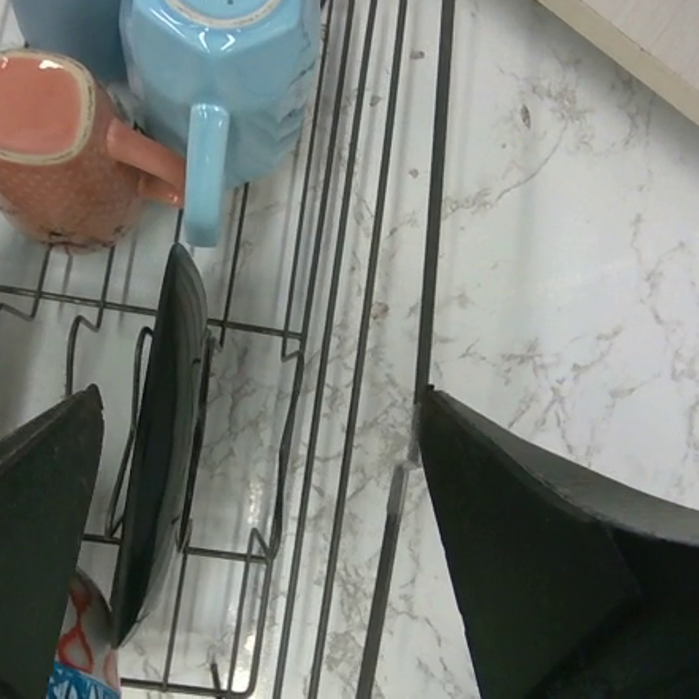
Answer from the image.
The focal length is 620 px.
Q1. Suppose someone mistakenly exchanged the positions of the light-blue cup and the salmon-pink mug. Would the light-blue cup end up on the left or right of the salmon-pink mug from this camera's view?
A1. left

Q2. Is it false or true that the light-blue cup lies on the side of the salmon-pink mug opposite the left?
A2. true

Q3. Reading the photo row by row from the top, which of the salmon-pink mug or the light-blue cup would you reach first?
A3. the light-blue cup

